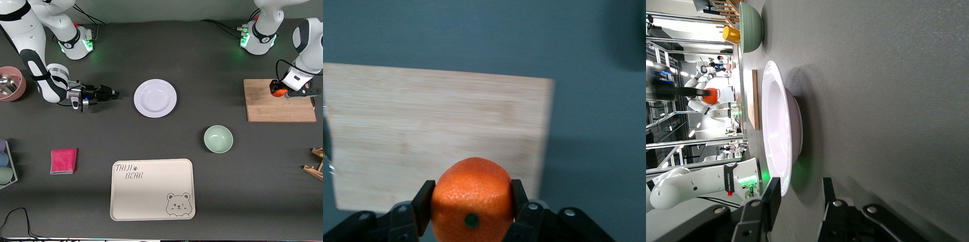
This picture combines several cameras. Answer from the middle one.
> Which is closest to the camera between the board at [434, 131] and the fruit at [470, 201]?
When the board at [434, 131] and the fruit at [470, 201] are compared by distance to the camera, the closer is the fruit.
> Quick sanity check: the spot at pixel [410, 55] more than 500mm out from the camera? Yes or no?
No
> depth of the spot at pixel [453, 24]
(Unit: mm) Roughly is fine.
The distance between the lens and the spot at pixel [453, 24] is 275mm.
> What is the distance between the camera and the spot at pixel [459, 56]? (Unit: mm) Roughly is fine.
The distance from the camera to the spot at pixel [459, 56] is 284mm.
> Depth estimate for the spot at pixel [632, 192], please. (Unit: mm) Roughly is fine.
Measured from the camera, the spot at pixel [632, 192] is 324mm away.
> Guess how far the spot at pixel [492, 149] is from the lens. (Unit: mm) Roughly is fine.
The depth of the spot at pixel [492, 149] is 300mm.
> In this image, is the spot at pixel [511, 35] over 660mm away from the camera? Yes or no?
No
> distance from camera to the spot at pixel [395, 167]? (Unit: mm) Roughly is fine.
In camera coordinates, the spot at pixel [395, 167] has a depth of 311mm.
